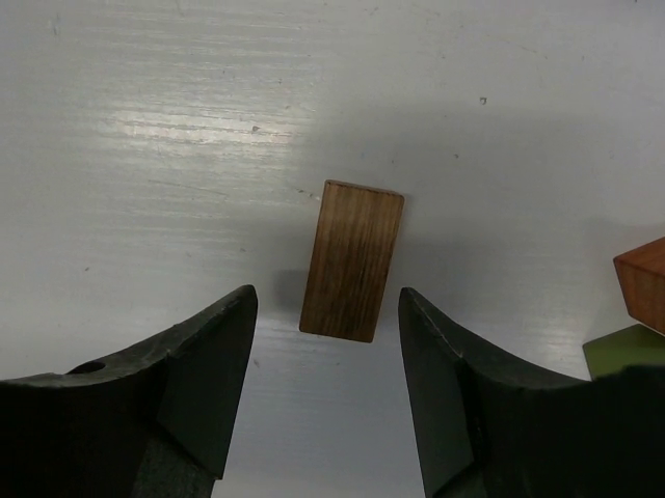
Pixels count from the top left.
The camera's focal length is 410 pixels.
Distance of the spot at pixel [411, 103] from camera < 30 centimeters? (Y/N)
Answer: Y
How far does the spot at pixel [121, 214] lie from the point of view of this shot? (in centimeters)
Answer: 16.1
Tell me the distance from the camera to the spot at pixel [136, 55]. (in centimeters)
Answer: 14.9
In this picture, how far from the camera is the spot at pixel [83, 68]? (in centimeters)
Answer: 14.9
